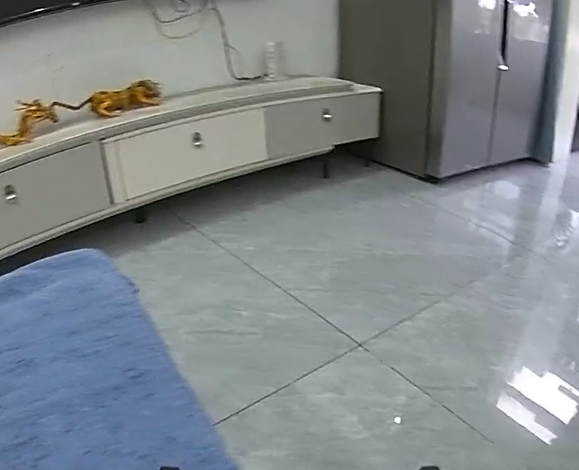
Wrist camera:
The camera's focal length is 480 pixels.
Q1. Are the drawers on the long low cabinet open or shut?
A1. All shut

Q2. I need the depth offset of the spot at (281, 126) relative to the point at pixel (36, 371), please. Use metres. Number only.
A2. 1.46

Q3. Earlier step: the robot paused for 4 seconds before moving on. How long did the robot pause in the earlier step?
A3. It paused for 4 seconds.

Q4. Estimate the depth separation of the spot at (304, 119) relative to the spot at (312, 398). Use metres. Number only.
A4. 0.93

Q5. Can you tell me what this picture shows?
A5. It shows a room with a shiny grey tiled floor, a long low cabinet with golden animal-like figures on top, a tall silver fridge-like appliance, and a soft blue surface in the near corner.

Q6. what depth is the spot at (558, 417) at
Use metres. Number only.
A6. 0.80

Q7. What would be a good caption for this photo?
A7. Golden figures rest on a curved low cabinet above a gleaming tiled floor.

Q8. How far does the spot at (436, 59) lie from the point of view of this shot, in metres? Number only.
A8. 1.73

